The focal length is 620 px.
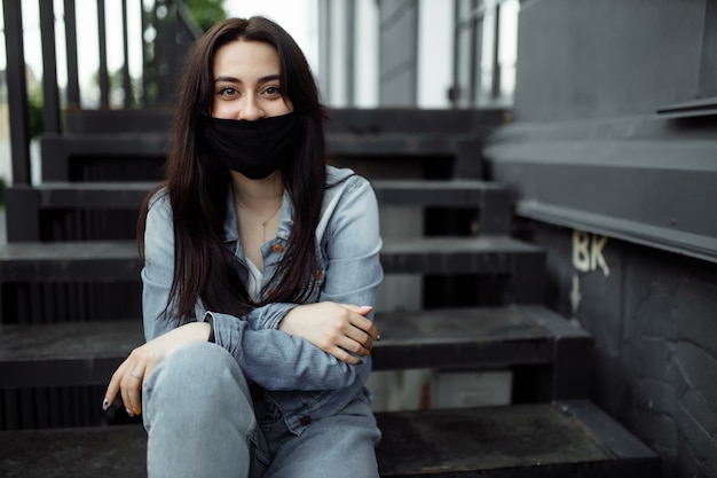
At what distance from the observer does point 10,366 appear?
197 cm

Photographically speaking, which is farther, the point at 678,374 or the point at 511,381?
the point at 511,381

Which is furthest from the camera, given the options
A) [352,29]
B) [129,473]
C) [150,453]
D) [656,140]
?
[352,29]

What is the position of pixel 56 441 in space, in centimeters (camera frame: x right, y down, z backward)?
(-93, 63, -192)

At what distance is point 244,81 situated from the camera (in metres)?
1.62

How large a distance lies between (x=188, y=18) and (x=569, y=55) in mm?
5582

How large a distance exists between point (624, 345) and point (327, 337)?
1250mm

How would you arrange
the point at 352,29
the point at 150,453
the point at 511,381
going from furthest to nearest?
the point at 352,29, the point at 511,381, the point at 150,453

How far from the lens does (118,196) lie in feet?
9.17

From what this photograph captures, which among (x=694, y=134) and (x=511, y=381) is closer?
(x=694, y=134)

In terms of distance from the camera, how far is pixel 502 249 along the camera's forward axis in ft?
8.62

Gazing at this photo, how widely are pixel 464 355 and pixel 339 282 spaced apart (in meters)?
0.74

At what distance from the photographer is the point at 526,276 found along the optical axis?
263 centimetres

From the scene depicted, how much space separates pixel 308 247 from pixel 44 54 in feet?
6.45

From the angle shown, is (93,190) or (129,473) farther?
(93,190)

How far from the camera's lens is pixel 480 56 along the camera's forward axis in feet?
16.5

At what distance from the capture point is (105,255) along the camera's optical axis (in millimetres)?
2465

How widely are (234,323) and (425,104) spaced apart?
5.67 meters

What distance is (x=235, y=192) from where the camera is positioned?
1.83 meters

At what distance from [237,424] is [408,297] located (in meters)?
2.46

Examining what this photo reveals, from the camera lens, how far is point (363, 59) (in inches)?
420

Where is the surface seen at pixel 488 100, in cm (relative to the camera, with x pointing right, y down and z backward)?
(98, -105, -471)

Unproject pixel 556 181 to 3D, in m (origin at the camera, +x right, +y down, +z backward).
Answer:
(0.83, -0.24, -2.62)
